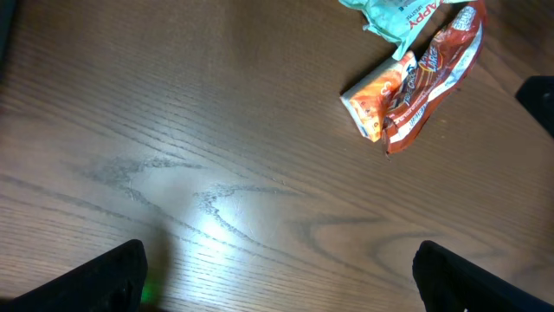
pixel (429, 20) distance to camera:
0.27 metres
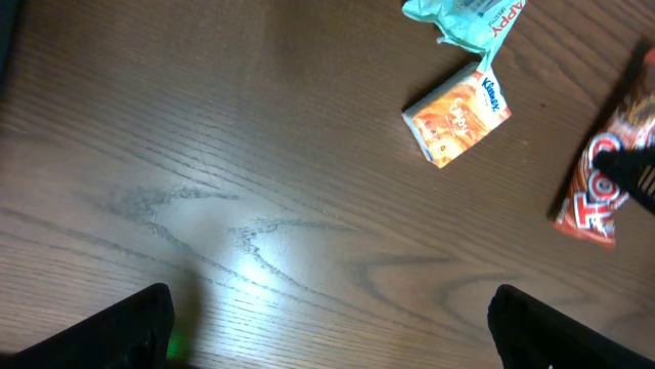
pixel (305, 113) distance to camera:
0.27 metres
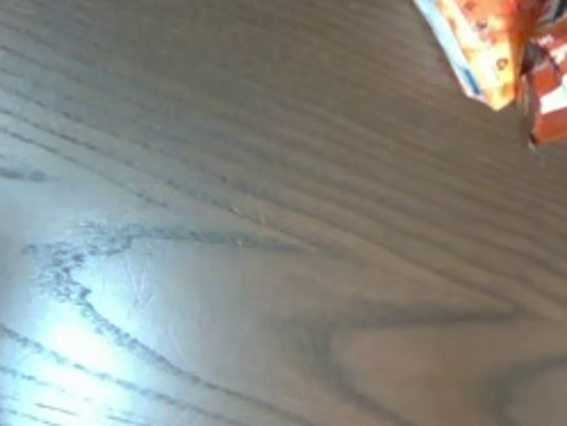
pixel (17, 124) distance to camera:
0.27 metres
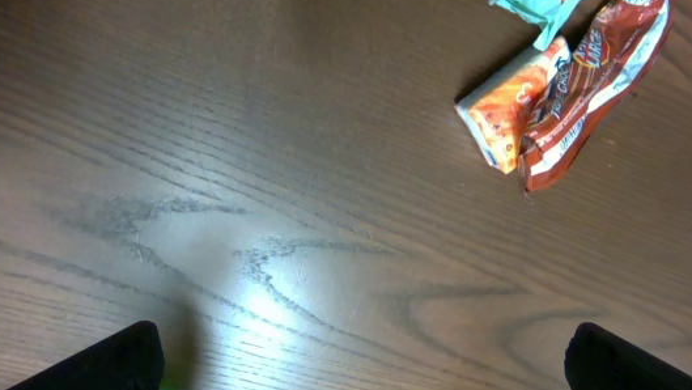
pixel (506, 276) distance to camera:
0.32 metres
